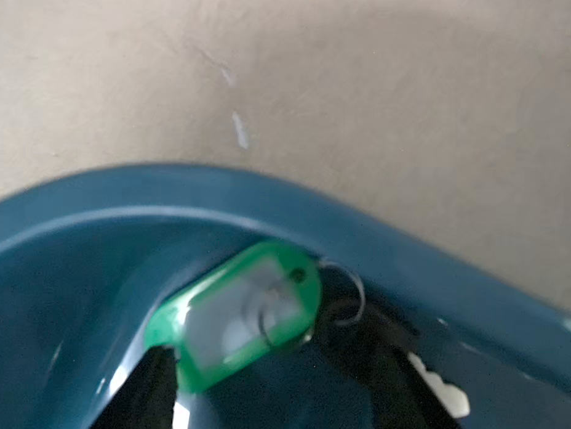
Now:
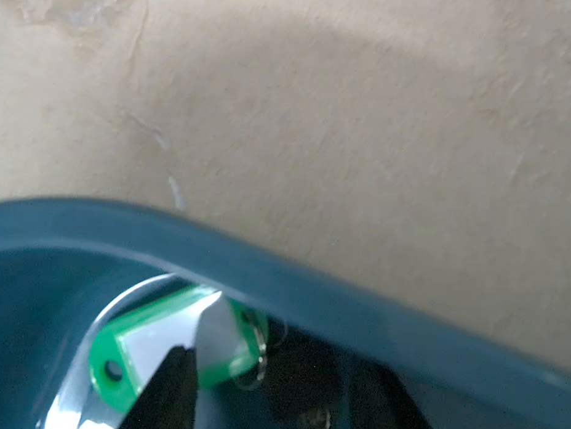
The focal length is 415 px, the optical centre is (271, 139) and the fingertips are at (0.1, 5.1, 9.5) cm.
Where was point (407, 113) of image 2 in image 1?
[489, 66]
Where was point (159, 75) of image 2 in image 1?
[229, 8]
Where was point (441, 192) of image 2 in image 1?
[518, 151]
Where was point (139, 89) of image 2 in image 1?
[207, 21]
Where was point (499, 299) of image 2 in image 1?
[570, 267]
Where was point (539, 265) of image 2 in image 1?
out of view
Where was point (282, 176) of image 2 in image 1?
[351, 122]
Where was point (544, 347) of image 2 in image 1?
out of view
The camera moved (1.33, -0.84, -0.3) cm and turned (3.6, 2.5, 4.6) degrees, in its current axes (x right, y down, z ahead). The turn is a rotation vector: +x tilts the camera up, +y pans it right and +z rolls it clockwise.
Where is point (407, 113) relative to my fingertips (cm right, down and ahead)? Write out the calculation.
Same point in image 1: (489, 66)
Lens distortion: small
With the camera's turn undone = (489, 66) rotated by (-3.6, -2.5, -4.6) degrees = (459, 78)
Shift in x = 459 - 407 = 52 px
Pixels from centre = 459 - 271 = 188 px
Depth = (focal length × move right - pixels from centre × move ahead) / shift = (415 × 1.33 - 188 × (-0.3)) / 52 = (551.95 - (-56.4)) / 52 = 608.35 / 52 = 11.7 cm
Right of the camera = (x - centre x) × depth / focal length = (407 - 271) × 11.7 / 415 = 3.8 cm
Down from the camera = (y - centre y) × depth / focal length = (113 - 139) × 11.7 / 415 = -0.7 cm
Offset = (right, down, depth) - fingertips = (3.8, -0.7, 11.7) - (0.1, 5.1, 9.5) = (3.7, -5.8, 2.2) cm
Would the fingertips close on that exact spot? no
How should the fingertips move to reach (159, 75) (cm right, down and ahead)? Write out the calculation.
Same point in image 1: (229, 8)
Lens distortion: small
With the camera's turn undone = (229, 8) rotated by (-3.6, -2.5, -4.6) degrees = (202, 40)
Shift in x = 202 - 159 = 43 px
Pixels from centre = 202 - 271 = -69 px
Depth = (focal length × move right - pixels from centre × move ahead) / shift = (415 × 1.33 - (-69) × (-0.3)) / 43 = (551.95 - 20.7) / 43 = 531.25 / 43 = 12.4 cm
Right of the camera = (x - centre x) × depth / focal length = (159 - 271) × 12.4 / 415 = -3.3 cm
Down from the camera = (y - centre y) × depth / focal length = (75 - 139) × 12.4 / 415 = -1.9 cm
Offset = (right, down, depth) - fingertips = (-3.3, -1.9, 12.4) - (0.1, 5.1, 9.5) = (-3.4, -7.0, 2.9) cm
Would the fingertips close on that exact spot? no
